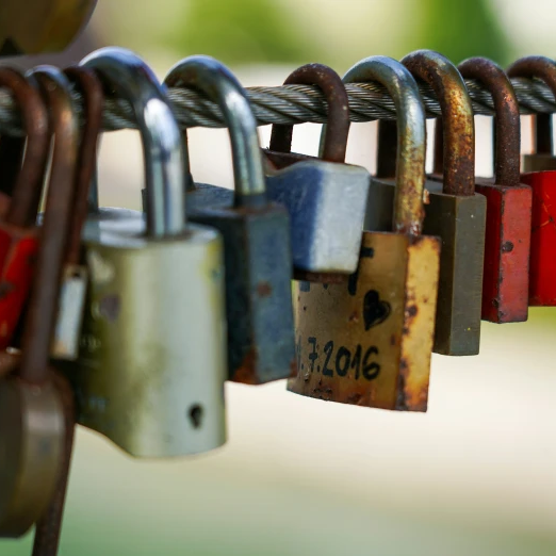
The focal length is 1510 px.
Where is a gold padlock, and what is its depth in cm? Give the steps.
Pixel: (383, 287)
Opposite edges: (361, 405), (409, 72)
Span in the image = √((409 − 361)² + (405 − 72)²) = 336 px
Actual span ≈ 7.2 cm
Depth = focal length × actual span / span in the image = 1510 × 7.2 / 336 = 32.4 cm
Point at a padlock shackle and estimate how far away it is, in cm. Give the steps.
Pixel: (51, 226)
Opposite edges: (36, 381), (62, 72)
Span in the image = √((62 − 36)² + (381 − 72)²) = 310 px
Actual span ≈ 5.5 cm
Depth = focal length × actual span / span in the image = 1510 × 5.5 / 310 = 26.8 cm
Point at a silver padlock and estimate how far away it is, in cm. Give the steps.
Pixel: (152, 297)
Opposite edges: (133, 54), (159, 454)
Span in the image = √((159 − 133)² + (454 − 54)²) = 401 px
Actual span ≈ 7.2 cm
Depth = focal length × actual span / span in the image = 1510 × 7.2 / 401 = 27.1 cm
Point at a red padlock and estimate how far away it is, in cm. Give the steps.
Pixel: (503, 202)
Opposite edges: (496, 64), (509, 322)
Span in the image = √((509 − 496)² + (322 − 64)²) = 258 px
Actual span ≈ 5.8 cm
Depth = focal length × actual span / span in the image = 1510 × 5.8 / 258 = 33.9 cm
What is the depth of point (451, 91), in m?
0.33
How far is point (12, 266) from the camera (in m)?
0.27
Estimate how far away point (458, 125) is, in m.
0.33
